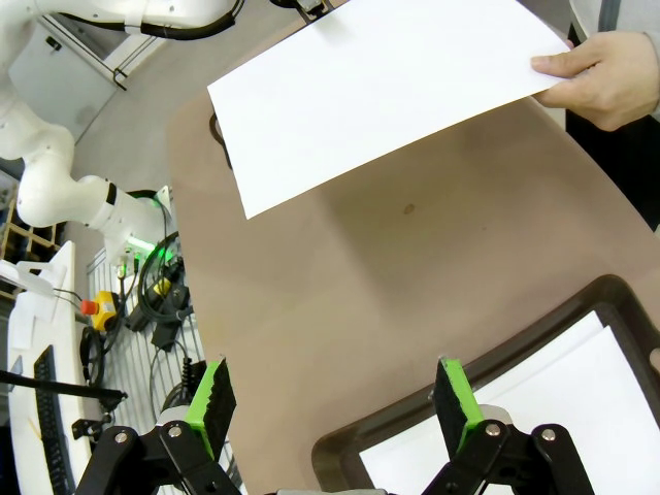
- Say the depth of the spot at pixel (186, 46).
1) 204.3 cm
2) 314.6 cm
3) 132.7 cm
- 2) 314.6 cm
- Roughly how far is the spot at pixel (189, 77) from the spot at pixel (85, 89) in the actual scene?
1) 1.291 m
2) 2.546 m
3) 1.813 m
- 3) 1.813 m
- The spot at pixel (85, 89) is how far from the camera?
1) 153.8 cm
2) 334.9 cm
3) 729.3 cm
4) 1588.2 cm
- 2) 334.9 cm
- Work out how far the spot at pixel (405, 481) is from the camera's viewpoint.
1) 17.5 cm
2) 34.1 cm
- 2) 34.1 cm
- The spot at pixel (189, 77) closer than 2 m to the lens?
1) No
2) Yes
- 1) No
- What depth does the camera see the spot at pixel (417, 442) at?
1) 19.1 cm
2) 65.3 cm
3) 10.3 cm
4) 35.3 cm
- 4) 35.3 cm
